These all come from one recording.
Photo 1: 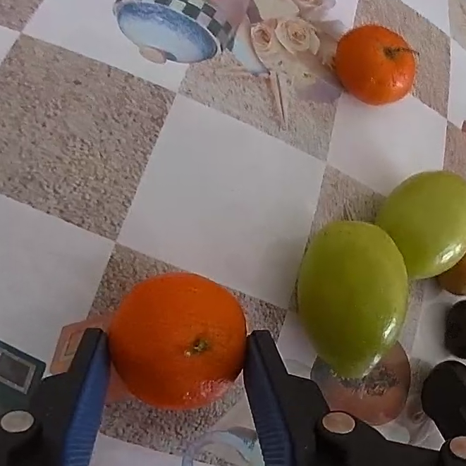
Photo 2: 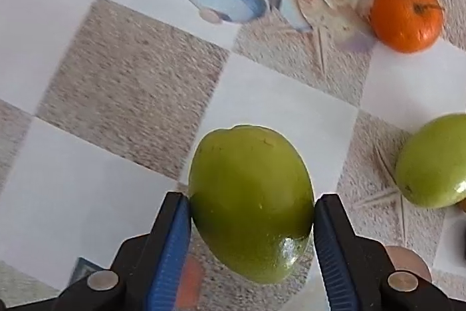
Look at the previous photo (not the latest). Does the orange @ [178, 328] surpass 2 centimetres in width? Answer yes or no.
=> Yes
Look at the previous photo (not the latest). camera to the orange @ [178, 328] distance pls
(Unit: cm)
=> 10.5
